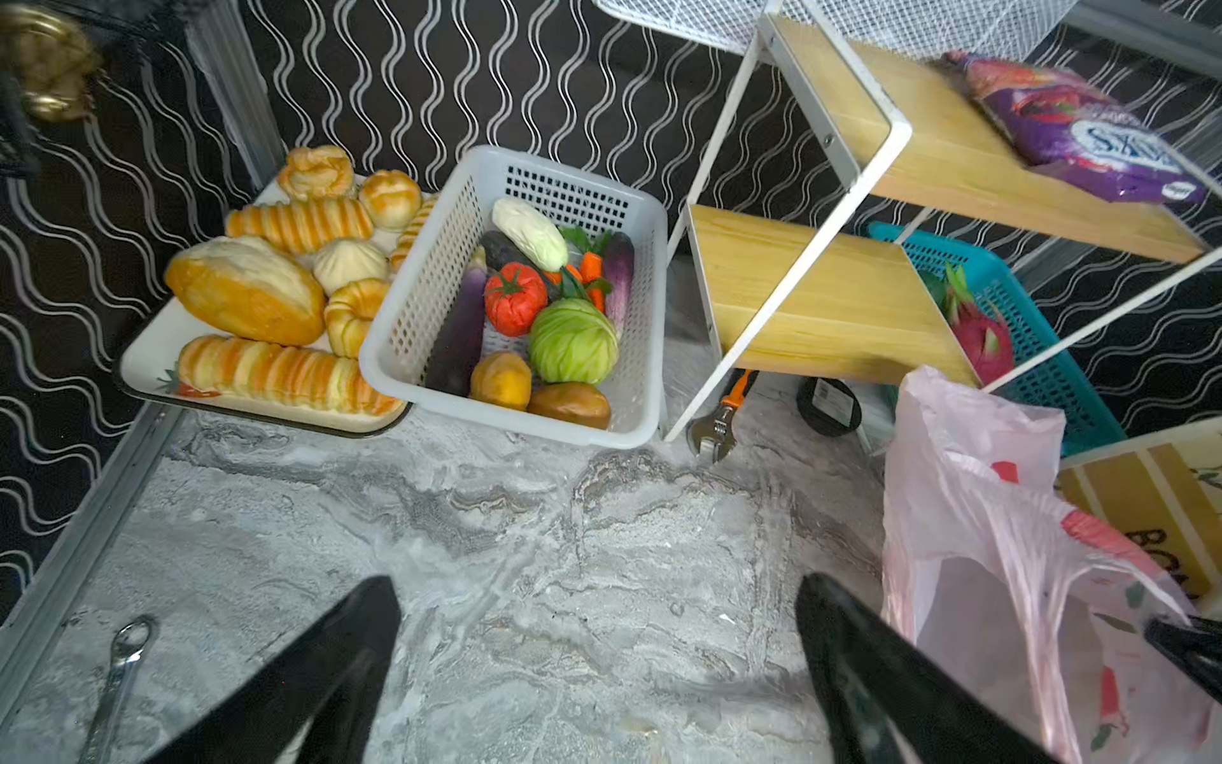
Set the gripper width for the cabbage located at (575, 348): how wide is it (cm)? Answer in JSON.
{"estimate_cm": 9.0}
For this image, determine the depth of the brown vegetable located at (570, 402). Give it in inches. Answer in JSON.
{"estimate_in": 16.6}
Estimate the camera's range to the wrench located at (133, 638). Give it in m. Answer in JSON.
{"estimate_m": 0.308}
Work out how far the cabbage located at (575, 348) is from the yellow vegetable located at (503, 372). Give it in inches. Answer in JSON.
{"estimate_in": 3.1}
